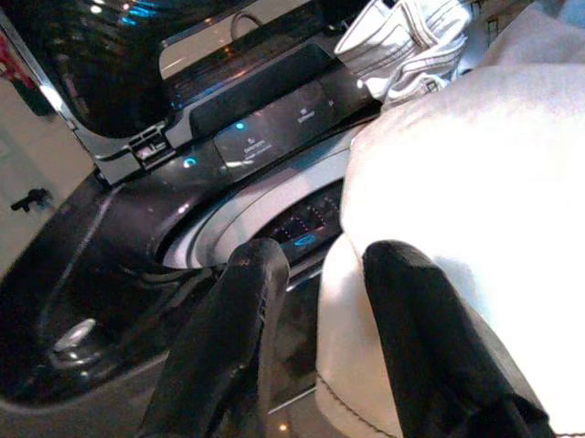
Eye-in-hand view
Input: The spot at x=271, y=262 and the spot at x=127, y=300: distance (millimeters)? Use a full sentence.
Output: distance from the spot at x=271, y=262 to the spot at x=127, y=300 is roughly 189 millimeters
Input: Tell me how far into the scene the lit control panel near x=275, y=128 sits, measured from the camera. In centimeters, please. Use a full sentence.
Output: Seen from the camera, the lit control panel near x=275, y=128 lies at a depth of 52.8 centimeters.
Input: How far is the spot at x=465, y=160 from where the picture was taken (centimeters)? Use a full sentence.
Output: The distance between the lens and the spot at x=465, y=160 is 12.3 centimeters.
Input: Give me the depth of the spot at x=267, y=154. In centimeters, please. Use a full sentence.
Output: The distance from the camera to the spot at x=267, y=154 is 53.7 centimeters.
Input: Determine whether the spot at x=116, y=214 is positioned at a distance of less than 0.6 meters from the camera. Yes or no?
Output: yes
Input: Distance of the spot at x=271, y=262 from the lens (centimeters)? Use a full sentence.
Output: The camera sees the spot at x=271, y=262 at a depth of 8.5 centimeters.
